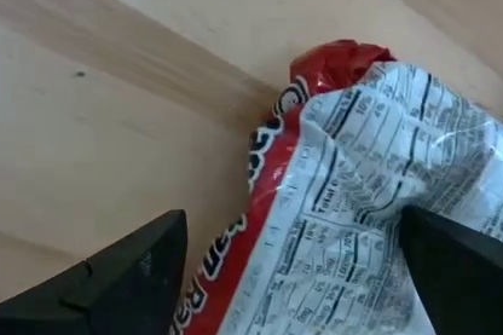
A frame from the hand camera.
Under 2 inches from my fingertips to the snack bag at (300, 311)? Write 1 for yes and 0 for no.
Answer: 1
